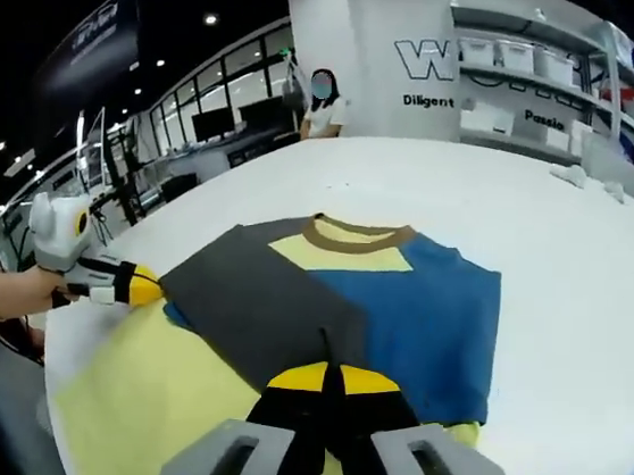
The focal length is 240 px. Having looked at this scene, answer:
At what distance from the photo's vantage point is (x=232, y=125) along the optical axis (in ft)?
8.742

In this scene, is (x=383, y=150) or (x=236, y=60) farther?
(x=236, y=60)

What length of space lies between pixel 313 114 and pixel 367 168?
1.606 meters

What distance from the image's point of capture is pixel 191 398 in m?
0.131

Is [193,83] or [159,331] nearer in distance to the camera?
[159,331]

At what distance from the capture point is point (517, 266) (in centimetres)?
18.8

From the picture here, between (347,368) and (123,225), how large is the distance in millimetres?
3801

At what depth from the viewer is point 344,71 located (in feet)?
6.459

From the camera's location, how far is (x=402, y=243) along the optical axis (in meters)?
0.248

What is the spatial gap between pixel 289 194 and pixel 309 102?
87.76 inches

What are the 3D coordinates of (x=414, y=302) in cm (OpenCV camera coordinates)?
(7.9, 5.2, 17.8)

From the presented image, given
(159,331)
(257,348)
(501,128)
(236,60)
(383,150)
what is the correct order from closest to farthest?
(257,348), (159,331), (383,150), (501,128), (236,60)

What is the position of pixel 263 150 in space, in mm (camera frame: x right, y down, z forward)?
(-548, -883, 2274)

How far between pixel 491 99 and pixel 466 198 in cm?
227.8

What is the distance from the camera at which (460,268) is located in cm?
20.1

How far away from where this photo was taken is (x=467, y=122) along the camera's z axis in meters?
1.415

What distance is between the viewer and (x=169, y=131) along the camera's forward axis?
15.453 ft

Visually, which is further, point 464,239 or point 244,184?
point 244,184

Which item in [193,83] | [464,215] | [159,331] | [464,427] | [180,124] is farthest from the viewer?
[180,124]

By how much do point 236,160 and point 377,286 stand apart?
85.56 inches

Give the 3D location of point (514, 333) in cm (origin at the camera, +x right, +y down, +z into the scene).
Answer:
(15.4, 7.2, 12.9)

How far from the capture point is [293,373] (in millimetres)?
95

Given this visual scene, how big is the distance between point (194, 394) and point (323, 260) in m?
0.177
